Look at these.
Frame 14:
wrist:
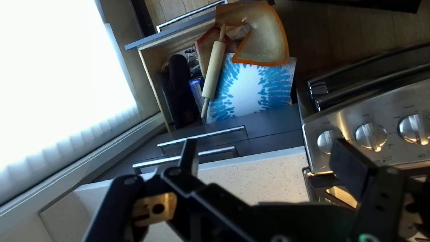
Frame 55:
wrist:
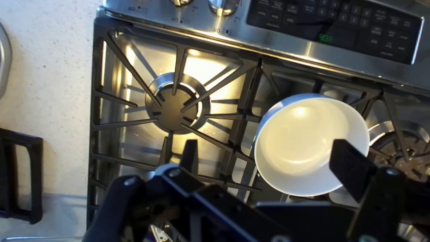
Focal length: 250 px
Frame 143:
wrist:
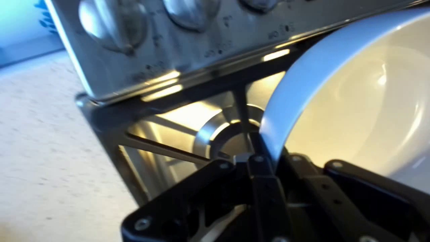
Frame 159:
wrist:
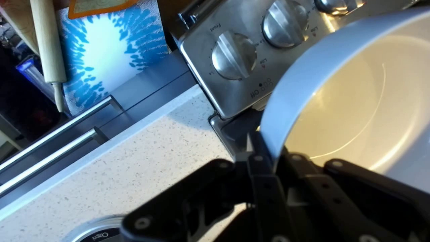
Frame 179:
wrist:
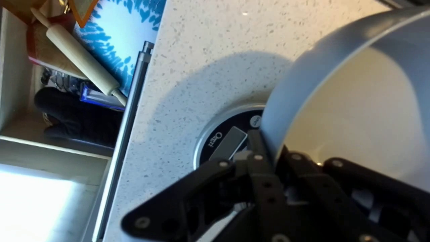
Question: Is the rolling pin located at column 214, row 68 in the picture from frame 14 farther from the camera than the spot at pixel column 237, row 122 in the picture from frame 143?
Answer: yes

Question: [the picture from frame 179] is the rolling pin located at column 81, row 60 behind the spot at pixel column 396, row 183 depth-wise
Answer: yes

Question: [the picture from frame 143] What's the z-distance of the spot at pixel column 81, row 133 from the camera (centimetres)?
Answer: 26 cm

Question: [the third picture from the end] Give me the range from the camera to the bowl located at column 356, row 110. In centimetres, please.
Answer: 19 cm

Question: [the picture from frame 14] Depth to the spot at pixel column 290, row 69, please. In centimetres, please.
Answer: 102 cm

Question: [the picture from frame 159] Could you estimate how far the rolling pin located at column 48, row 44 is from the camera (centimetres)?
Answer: 77 cm

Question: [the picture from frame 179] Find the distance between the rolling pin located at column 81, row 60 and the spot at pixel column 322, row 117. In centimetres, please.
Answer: 82 cm

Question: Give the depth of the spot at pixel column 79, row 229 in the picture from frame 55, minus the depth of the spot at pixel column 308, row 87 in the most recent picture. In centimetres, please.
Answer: 49 cm

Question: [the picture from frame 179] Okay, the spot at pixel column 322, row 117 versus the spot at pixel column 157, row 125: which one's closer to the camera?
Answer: the spot at pixel column 322, row 117

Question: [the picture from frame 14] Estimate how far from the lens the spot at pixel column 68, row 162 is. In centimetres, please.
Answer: 89 cm

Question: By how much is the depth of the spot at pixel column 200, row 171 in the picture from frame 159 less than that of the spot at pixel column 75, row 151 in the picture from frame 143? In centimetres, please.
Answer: 15 cm

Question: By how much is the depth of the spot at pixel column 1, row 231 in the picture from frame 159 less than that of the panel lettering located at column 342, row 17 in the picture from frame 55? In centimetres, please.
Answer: 9 cm

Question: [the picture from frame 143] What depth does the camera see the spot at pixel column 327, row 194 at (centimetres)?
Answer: 9 cm

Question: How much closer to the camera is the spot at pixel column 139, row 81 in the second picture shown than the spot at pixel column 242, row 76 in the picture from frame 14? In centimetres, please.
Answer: 67 cm

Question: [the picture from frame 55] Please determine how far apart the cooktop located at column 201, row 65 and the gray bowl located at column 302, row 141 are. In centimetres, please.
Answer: 23 cm

